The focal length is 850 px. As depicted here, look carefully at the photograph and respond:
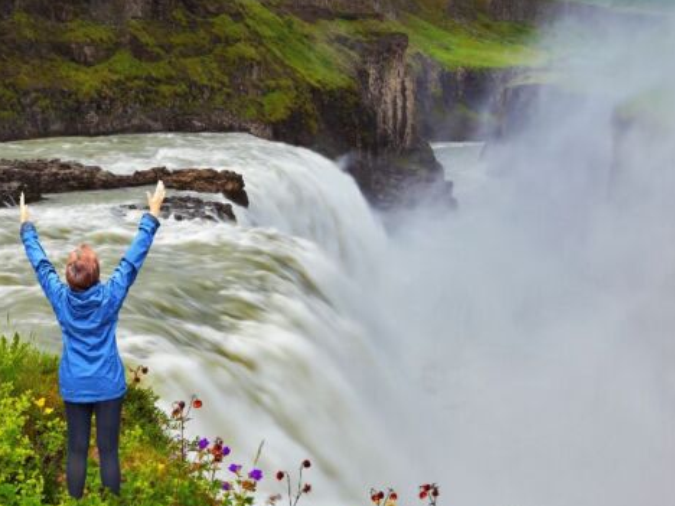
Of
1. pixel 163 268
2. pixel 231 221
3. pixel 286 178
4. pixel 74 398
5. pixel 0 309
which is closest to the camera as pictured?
pixel 74 398

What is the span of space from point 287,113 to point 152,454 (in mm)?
68049

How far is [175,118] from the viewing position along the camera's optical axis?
223 feet

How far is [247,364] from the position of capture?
58.7 feet

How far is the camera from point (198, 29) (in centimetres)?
7667

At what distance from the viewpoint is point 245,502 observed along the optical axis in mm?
7380

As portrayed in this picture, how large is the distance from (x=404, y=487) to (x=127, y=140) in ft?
150

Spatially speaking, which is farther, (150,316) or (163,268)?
(163,268)

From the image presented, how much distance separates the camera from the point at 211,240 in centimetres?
2923

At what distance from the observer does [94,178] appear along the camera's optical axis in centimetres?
3954

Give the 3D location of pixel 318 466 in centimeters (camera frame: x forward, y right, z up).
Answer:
(1560, -36, -392)

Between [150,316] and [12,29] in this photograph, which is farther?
[12,29]

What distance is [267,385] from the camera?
17.4 m

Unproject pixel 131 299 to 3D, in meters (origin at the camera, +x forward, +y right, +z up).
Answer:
(20.18, -4.72, -1.08)

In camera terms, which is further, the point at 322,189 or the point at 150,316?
the point at 322,189

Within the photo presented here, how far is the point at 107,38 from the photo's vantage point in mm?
68642

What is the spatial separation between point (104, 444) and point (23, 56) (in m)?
60.2

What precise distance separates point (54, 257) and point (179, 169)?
64.0 feet

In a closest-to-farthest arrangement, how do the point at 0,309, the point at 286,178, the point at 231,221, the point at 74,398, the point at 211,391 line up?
1. the point at 74,398
2. the point at 211,391
3. the point at 0,309
4. the point at 231,221
5. the point at 286,178

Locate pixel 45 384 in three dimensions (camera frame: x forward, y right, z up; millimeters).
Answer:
(10356, -3438, -1561)

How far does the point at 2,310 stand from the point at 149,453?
35.4 ft

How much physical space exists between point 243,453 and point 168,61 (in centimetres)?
6157

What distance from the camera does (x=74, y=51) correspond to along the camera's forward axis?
215 feet
